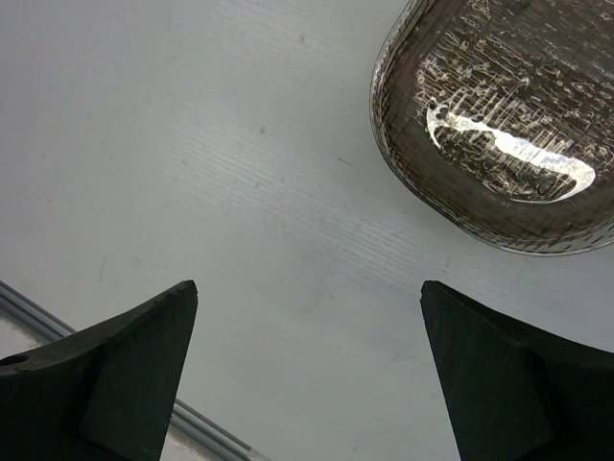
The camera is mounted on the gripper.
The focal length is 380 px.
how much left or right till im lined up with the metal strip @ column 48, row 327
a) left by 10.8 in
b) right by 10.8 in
a)
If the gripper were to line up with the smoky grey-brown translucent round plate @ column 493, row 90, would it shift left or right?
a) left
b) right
b)
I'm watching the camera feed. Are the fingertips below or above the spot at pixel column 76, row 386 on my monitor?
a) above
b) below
a)
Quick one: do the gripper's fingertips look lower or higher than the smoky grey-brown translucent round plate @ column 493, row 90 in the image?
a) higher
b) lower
b)
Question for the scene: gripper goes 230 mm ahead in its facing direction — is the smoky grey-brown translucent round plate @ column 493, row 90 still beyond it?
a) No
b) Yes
a)
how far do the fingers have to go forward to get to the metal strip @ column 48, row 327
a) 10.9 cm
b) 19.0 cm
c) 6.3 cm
a)
